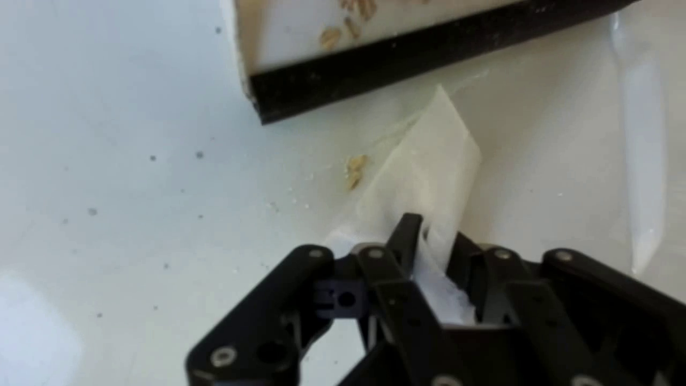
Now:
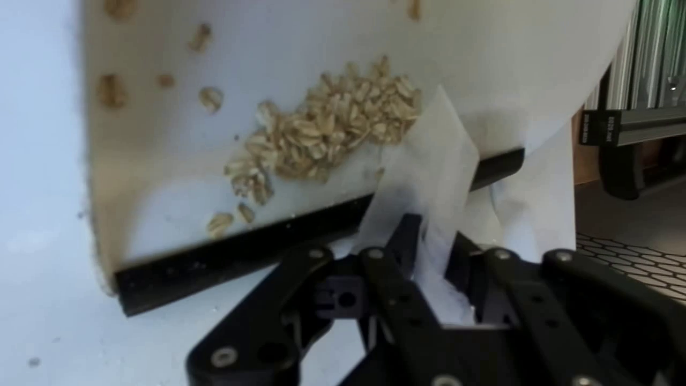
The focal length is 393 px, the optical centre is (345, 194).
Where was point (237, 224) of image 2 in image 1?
[345, 39]
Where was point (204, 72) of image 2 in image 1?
out of view
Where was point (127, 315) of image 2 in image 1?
[262, 122]
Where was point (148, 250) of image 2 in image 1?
[273, 59]
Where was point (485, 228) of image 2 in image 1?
[599, 69]
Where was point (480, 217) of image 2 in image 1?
[594, 57]
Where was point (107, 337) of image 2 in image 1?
[248, 140]
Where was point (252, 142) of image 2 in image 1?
out of view
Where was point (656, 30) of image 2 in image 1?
out of view
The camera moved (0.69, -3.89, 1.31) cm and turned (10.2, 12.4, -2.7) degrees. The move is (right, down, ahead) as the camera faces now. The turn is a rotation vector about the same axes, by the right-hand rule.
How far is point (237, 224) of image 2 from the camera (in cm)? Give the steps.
Match in image 1: (345, 39)
Lens distortion: small
With the camera's turn undone = (345, 39) rotated by (-10.2, -12.4, 2.7) degrees = (266, 111)
Shift in y = 111 - 224 = -113 px
Pixels from centre = 111 - 194 = -83 px
Depth = (focal length * move down - pixels from centre * move ahead) / shift = (393 * (-3.89) - (-83) * 1.31) / (-113) = (-1528.77 - (-108.73)) / (-113) = -1420.04 / (-113) = 12.6 cm
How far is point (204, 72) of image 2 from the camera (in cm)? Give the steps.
Match in image 1: out of view, so can't triangulate
Depth: about 11.6 cm
